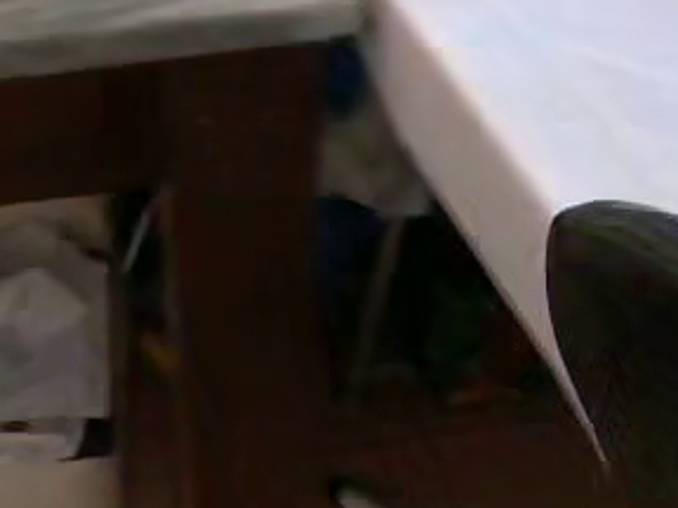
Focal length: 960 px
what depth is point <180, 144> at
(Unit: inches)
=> Point <180, 144> sits about 13.6 in away.
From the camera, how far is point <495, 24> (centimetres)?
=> Maybe 29.7 cm.
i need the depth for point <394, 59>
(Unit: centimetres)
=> The camera is 32.0 cm from point <394, 59>.
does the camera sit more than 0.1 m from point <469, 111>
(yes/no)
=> yes
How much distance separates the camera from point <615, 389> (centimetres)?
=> Around 9.5 cm.
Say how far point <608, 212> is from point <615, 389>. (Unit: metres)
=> roughly 0.017 m
